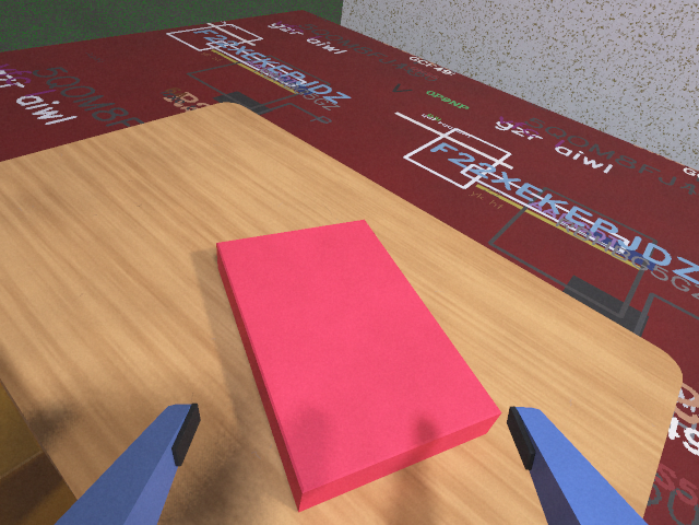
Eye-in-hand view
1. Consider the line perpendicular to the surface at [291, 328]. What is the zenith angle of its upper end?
About 0°
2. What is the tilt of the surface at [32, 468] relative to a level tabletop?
About 90°
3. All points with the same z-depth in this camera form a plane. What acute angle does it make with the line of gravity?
About 42°
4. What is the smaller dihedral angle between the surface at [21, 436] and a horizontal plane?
About 0°
